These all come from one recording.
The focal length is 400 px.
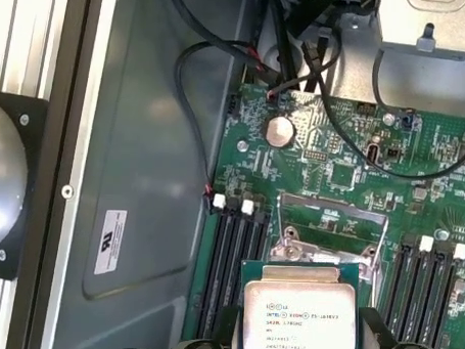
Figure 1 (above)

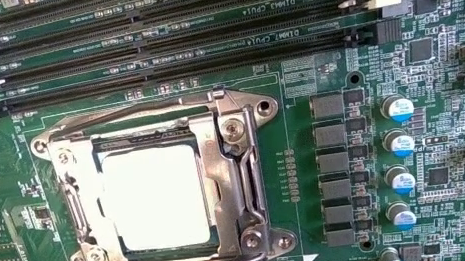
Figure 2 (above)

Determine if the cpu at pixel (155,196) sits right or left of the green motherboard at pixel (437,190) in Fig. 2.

Left.

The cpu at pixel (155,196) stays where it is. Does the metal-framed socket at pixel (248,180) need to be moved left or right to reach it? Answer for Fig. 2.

Left.

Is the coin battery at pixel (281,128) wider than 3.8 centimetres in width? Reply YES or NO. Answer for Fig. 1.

NO.

